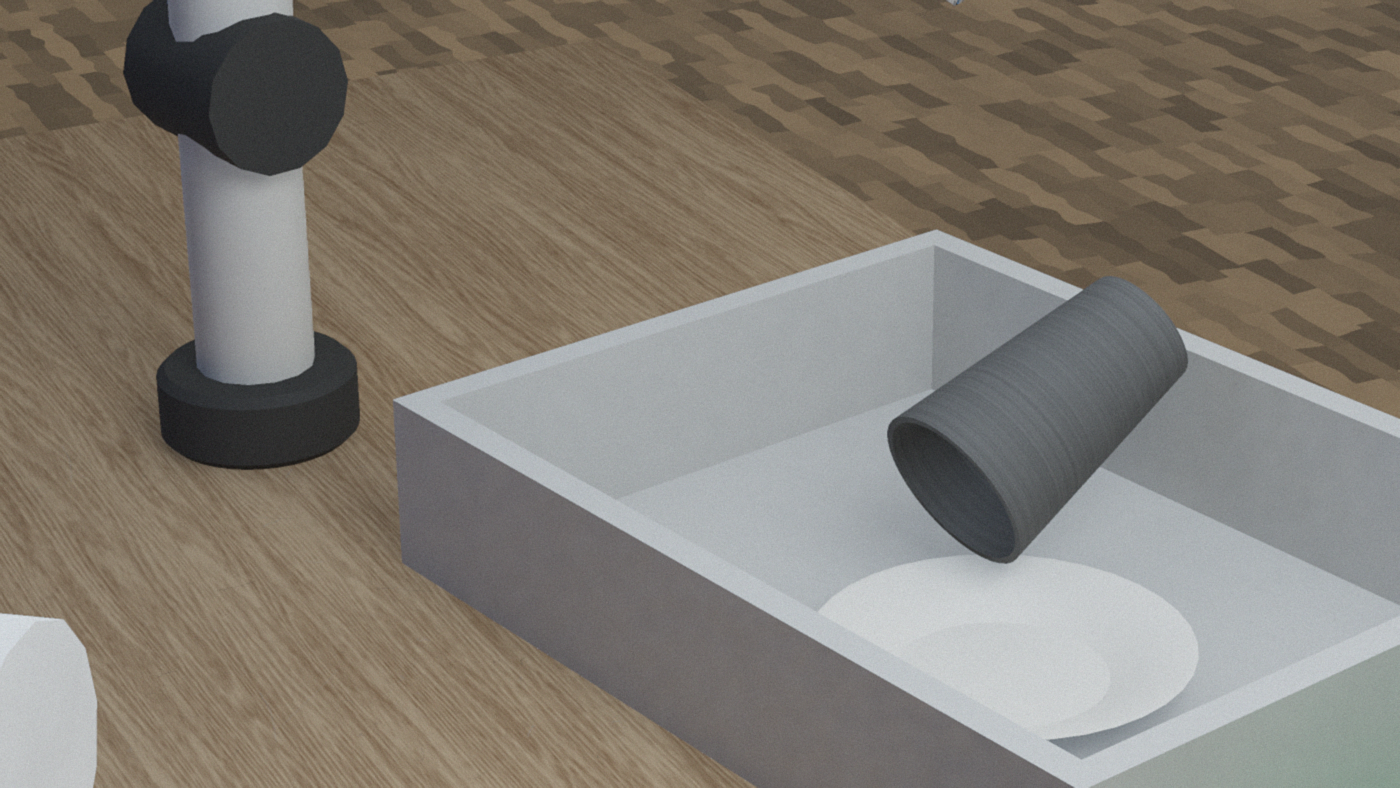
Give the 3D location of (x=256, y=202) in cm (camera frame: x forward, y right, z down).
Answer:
(140.0, -19.3, -8.3)

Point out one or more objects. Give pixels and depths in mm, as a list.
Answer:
- plate (1028, 637): 1267 mm

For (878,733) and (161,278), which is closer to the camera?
(878,733)

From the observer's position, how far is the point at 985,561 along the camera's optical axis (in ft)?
4.263

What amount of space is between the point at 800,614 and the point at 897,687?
2.43 inches

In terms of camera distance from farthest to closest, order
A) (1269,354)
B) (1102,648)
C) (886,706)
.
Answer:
(1269,354) > (1102,648) > (886,706)

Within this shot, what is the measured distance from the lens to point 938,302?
1.478m

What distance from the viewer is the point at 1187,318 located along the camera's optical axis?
363.1 cm

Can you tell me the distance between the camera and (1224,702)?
1.081m

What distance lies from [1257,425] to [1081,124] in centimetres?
294.1

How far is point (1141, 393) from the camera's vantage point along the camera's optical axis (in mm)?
1286

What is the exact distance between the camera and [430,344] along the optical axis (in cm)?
156.2

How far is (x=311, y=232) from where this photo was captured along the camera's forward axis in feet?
5.584

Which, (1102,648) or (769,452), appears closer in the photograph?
(1102,648)

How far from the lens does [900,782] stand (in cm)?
110.7

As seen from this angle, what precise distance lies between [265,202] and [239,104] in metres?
0.055

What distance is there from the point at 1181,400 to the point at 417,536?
12.93 inches

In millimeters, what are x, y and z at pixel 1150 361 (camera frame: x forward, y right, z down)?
(1286, 180, -13)
